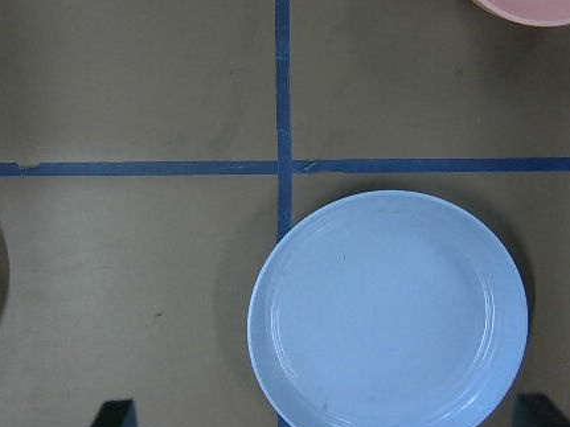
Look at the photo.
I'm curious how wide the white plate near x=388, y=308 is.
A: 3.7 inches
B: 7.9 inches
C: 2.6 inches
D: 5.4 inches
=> B
